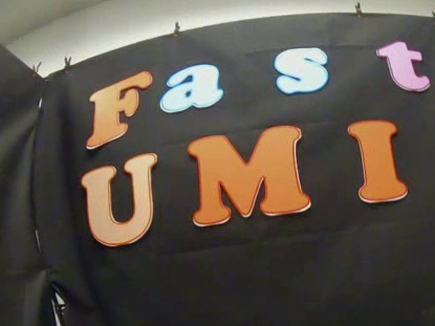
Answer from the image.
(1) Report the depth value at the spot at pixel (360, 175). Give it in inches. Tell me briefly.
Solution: Maybe 41.9 inches.
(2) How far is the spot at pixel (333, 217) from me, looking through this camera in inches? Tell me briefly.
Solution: Maybe 40.7 inches.
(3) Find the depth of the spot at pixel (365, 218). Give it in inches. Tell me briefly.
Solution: About 39.7 inches.
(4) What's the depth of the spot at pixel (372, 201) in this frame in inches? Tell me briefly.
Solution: Around 40.2 inches.
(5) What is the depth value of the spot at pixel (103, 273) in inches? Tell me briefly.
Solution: 47.5 inches, roughly.
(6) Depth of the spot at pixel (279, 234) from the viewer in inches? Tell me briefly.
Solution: 41.6 inches, roughly.
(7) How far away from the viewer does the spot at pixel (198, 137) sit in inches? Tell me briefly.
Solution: About 49.5 inches.
